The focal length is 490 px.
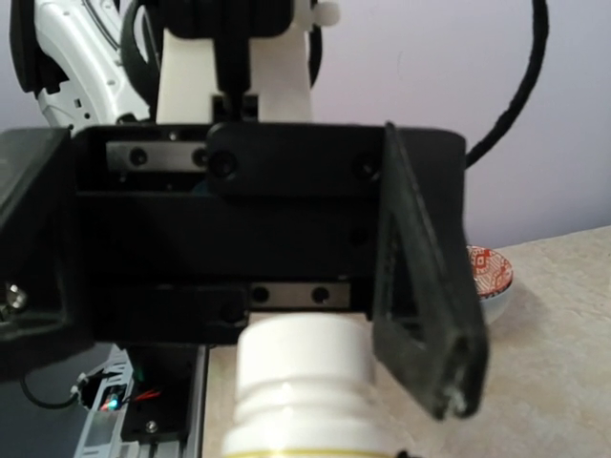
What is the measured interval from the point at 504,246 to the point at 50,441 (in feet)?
2.36

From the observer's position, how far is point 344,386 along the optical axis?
86 millimetres

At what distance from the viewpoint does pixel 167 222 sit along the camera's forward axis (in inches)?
5.29

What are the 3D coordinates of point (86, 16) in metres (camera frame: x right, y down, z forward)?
(-0.160, -0.159, 0.328)

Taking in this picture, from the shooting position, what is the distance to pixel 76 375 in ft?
1.84

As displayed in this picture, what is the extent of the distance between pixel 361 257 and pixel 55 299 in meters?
0.09

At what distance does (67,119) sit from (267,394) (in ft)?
1.34

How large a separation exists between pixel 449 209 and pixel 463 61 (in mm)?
650

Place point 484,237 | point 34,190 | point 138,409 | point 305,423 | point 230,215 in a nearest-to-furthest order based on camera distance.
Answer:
point 305,423, point 34,190, point 230,215, point 138,409, point 484,237

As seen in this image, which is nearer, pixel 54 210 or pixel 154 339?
pixel 54 210

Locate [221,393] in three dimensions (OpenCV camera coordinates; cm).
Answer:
(-8.5, 17.7, 50.8)

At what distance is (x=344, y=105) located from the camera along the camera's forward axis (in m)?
0.67

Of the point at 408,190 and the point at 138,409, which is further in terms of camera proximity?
the point at 138,409

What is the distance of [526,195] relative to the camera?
2.485ft

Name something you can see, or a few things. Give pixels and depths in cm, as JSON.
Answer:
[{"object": "red-patterned bowl", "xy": [492, 277], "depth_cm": 55.4}, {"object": "white ribbed cap", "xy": [301, 372], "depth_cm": 8.6}]

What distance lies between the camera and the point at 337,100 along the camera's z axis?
66.4 cm

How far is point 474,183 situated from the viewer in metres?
0.74

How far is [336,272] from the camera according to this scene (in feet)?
0.48
